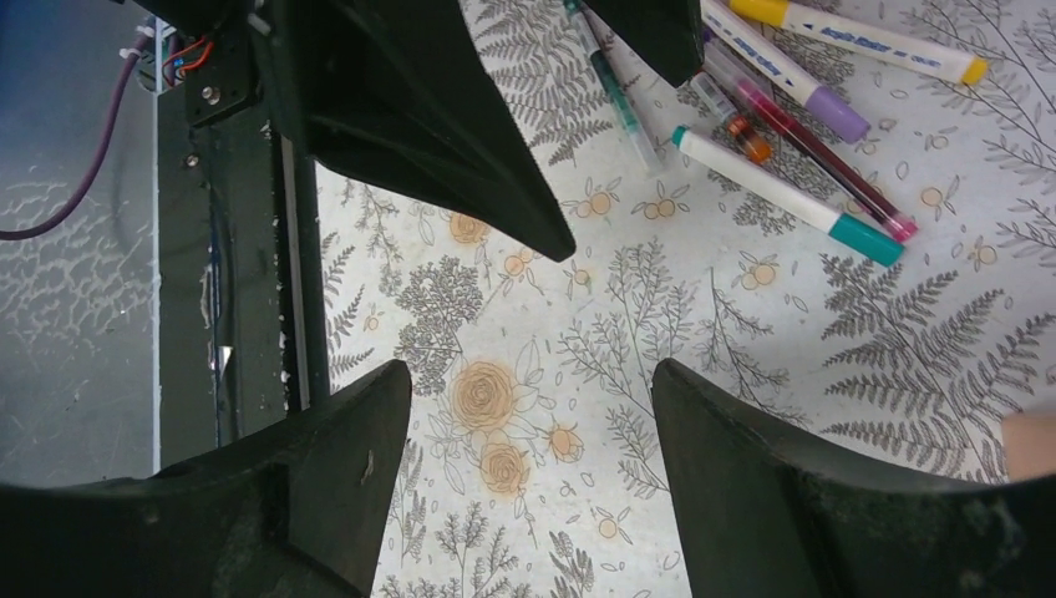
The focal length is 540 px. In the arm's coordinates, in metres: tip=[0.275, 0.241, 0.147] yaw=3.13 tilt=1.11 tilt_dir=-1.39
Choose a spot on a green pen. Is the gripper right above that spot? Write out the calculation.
Green pen: pixel (628, 118)
Spot straight below the gripper: (631, 390)
Offset right in the picture: about 0.005 m
Offset up in the picture: about 0.149 m
Picture right, in the arm's axes = (cos(yaw), sin(yaw)) = (cos(3.13), sin(3.13)) = (-1.000, 0.012)
Picture up, in the arm's axes = (-sin(yaw), cos(yaw)) = (-0.012, -1.000)
Move = offset right * picture right + offset up * picture up = 0.005 * (-1.000, 0.012) + 0.149 * (-0.012, -1.000) = (-0.007, -0.149) m
Goal = tip + move = (0.275, 0.241) + (-0.007, -0.149) = (0.268, 0.092) m
Distance to move = sqrt((-0.007)^2 + (-0.149)^2) = 0.149 m
Lined up (within 0.02 m)? 0.149 >= 0.02, so no
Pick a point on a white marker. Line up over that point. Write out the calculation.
White marker: pixel (952, 65)
Spot straight below the gripper: (631, 390)
Offset right in the picture: about 0.154 m
Offset up in the picture: about 0.143 m
Picture right, in the arm's axes = (cos(yaw), sin(yaw)) = (cos(3.13), sin(3.13)) = (-1.000, 0.012)
Picture up, in the arm's axes = (-sin(yaw), cos(yaw)) = (-0.012, -1.000)
Move = offset right * picture right + offset up * picture up = 0.154 * (-1.000, 0.012) + 0.143 * (-0.012, -1.000) = (-0.156, -0.141) m
Goal = tip + move = (0.275, 0.241) + (-0.156, -0.141) = (0.119, 0.100) m
Distance to move = sqrt((-0.156)^2 + (-0.141)^2) = 0.210 m
Already lined up (within 0.02 m)? 0.210 >= 0.02, so no
